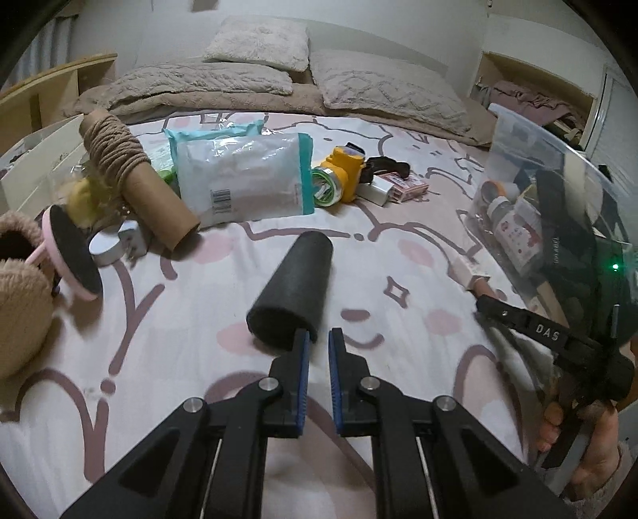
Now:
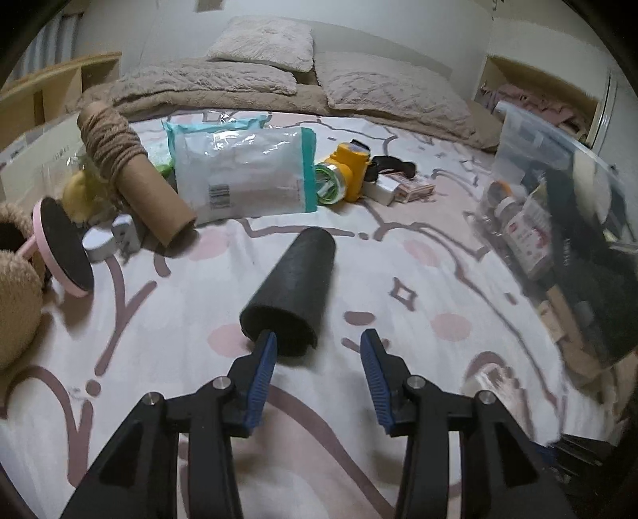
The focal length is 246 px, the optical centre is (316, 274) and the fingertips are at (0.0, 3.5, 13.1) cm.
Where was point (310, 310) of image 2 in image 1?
[310, 309]
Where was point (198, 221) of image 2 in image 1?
[201, 225]
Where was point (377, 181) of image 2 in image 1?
[372, 183]
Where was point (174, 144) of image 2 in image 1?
[176, 152]
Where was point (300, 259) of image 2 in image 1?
[300, 262]
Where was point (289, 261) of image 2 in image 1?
[290, 264]
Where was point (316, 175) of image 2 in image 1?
[313, 179]
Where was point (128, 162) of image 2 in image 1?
[132, 170]
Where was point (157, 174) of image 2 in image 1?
[161, 181]
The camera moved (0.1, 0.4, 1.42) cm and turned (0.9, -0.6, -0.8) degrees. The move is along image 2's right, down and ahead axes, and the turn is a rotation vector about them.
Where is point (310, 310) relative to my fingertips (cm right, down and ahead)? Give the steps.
Same point in image 1: (310, 309)
Lens distortion: small
Corrected for the turn = (310, 309) rotated by (-0.9, 0.6, 0.8) degrees = (312, 313)
Parallax in y = 313 - 310 = 3 px, too small to triangulate
Depth by eye ~ 13.1 cm
Right of the camera = (x - centre x) * depth / focal length = (310 - 316) * 13.1 / 246 = -0.3 cm
Down from the camera = (y - centre y) * depth / focal length = (310 - 274) * 13.1 / 246 = 1.9 cm
From the fingertips = (right, down, depth) - fingertips = (-0.3, 1.9, 13.1) - (0.0, 3.5, 13.1) = (-0.3, -1.6, 0.0) cm
Between the fingers? maybe
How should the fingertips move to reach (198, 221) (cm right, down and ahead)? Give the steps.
Same point in image 1: (201, 225)
Lens distortion: too large to triangulate
Depth by eye ~ 22.0 cm
Right of the camera ~ -11.8 cm
Down from the camera ~ -5.2 cm
From the fingertips = (right, down, depth) - fingertips = (-11.8, -5.2, 22.0) - (0.0, 3.5, 13.1) = (-11.8, -8.7, 8.9) cm
Between the fingers? no
